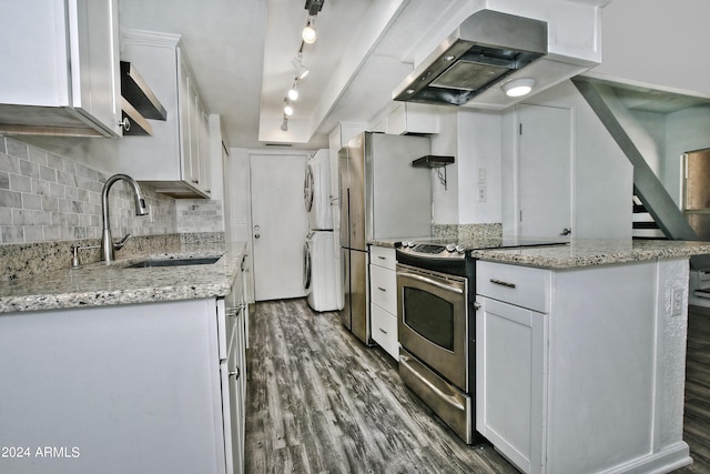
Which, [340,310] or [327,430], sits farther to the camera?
[340,310]

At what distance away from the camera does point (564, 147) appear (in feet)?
8.75

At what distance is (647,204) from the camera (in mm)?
3133

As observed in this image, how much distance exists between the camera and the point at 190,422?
85cm

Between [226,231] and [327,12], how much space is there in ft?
8.46

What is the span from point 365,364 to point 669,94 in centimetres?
404

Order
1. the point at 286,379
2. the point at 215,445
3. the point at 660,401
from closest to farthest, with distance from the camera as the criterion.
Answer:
1. the point at 215,445
2. the point at 660,401
3. the point at 286,379

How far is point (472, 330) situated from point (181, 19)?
2175 mm

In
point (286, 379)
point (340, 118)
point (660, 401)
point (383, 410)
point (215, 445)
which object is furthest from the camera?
point (340, 118)

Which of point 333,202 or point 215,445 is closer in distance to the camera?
point 215,445

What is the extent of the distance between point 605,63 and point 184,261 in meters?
3.33

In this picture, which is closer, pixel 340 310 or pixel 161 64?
pixel 161 64

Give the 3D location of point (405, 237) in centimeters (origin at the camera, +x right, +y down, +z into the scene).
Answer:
(44, 0, 278)

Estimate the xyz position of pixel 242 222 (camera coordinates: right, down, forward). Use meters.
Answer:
(-1.55, -0.20, 4.43)

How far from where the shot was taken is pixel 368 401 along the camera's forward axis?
1926mm

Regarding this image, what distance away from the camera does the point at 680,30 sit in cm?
224

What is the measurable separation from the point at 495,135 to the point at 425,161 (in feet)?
1.95

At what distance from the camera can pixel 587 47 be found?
1577 mm

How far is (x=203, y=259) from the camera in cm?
204

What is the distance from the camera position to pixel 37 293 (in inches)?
30.1

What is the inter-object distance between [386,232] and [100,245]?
1.93m

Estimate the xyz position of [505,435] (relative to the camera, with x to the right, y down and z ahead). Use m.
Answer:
(0.64, 0.85, 1.37)

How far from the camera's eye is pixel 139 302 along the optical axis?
799 millimetres
